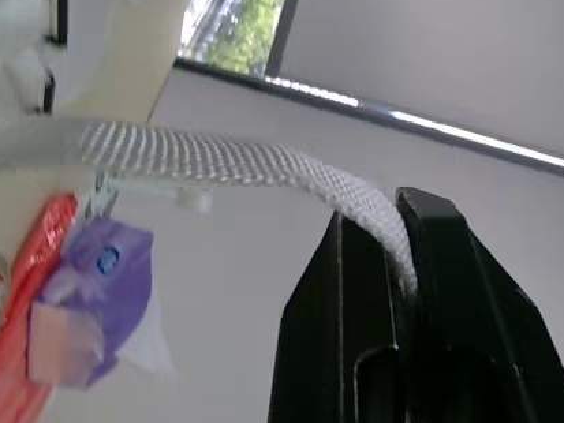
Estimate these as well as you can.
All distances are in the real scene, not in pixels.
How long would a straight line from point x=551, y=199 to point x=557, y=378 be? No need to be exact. The 3D distance between point x=551, y=199 and point x=557, y=378 comes to 109 centimeters.
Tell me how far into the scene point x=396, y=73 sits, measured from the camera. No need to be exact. In this image, the depth of point x=396, y=73 is roughly 106 centimeters.
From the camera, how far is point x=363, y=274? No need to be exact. In camera coordinates, point x=363, y=274 has a depth of 7 centimeters.
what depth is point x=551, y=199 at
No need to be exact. The estimated depth of point x=551, y=199 from the camera is 102 centimeters.
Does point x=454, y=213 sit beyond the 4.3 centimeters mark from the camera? Yes
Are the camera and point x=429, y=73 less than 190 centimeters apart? Yes
